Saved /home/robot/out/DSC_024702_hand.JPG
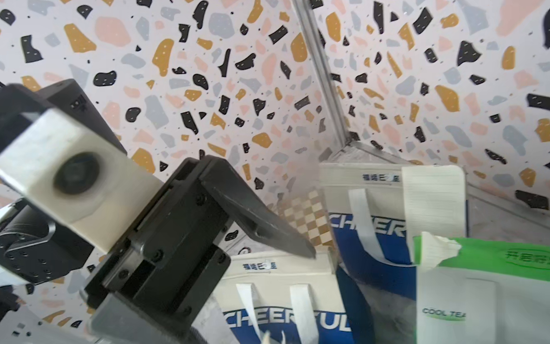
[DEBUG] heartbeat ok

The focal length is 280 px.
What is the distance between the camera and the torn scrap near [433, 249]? 26.1 centimetres or so.
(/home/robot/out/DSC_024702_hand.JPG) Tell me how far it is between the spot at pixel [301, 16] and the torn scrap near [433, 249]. Around 67.3 centimetres.
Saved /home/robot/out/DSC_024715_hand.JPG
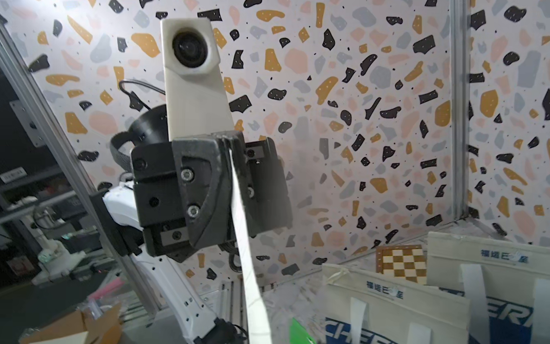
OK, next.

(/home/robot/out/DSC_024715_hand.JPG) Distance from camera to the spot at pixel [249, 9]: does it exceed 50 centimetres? yes
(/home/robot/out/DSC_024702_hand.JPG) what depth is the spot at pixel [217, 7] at 68.6 centimetres, roughly.
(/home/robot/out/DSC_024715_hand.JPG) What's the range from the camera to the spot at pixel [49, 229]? Around 85.1 centimetres.
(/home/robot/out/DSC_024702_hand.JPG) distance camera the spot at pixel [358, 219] The camera is 41.5 centimetres from the spot at pixel [358, 219].
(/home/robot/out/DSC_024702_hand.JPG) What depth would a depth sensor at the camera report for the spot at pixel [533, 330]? Estimated at 23.9 centimetres.
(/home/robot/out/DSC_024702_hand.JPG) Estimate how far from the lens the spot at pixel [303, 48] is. 80.5 centimetres from the camera.
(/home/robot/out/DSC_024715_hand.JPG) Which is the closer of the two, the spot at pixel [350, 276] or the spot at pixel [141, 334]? I'd say the spot at pixel [350, 276].
